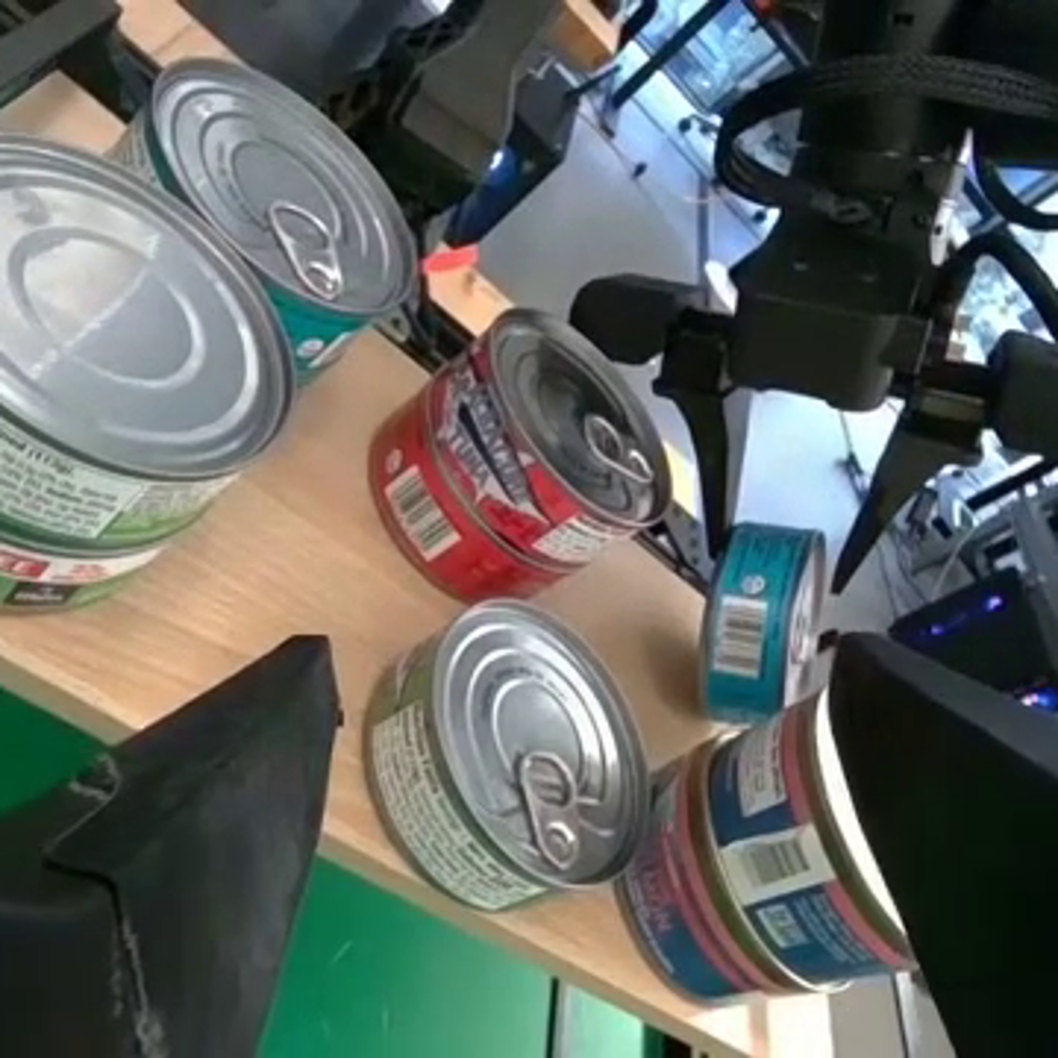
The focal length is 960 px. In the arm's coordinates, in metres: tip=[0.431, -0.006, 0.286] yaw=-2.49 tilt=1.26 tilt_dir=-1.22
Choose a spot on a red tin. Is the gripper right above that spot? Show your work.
Red tin: at (512, 451)
Where the gripper would land: (73, 998)
Offset right in the picture: about 0.060 m
Offset up in the picture: about 0.158 m
Picture right, in the arm's axes = (cos(yaw), sin(yaw)) = (cos(-2.49), sin(-2.49)) = (-0.795, -0.606)
Picture up, in the arm's axes = (-sin(yaw), cos(yaw)) = (0.606, -0.795)
Move = offset right * picture right + offset up * picture up = 0.060 * (-0.795, -0.606) + 0.158 * (0.606, -0.795) = (0.048, -0.162) m
Goal = tip + move = (0.431, -0.006) + (0.048, -0.162) = (0.479, -0.168) m
Length of the move = sqrt(0.048^2 + (-0.162)^2) = 0.169 m
Lined up (within 0.02 m)? 0.169 >= 0.02, so no
